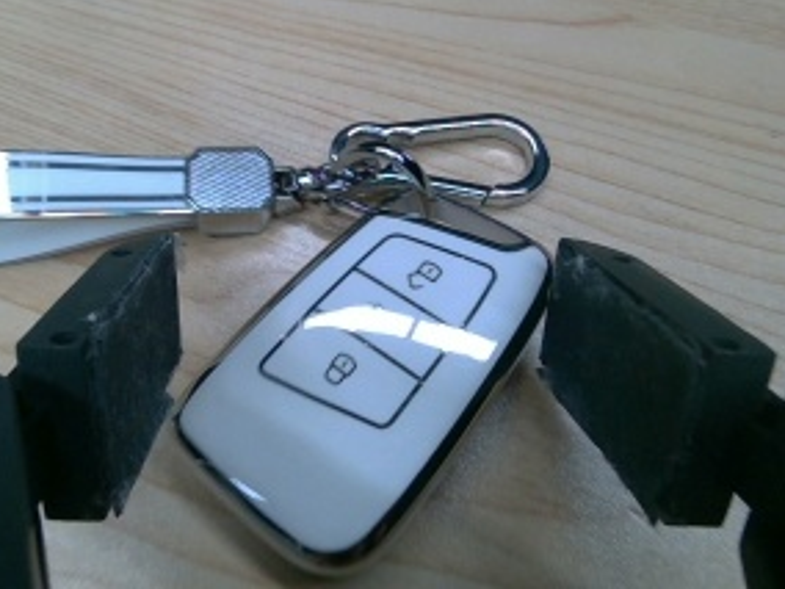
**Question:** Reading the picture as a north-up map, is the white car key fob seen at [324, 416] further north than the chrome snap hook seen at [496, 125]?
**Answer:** No

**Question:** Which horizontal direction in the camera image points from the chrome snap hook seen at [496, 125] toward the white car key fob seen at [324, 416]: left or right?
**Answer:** Left

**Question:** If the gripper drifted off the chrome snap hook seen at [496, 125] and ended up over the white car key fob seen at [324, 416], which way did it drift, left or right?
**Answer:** Left

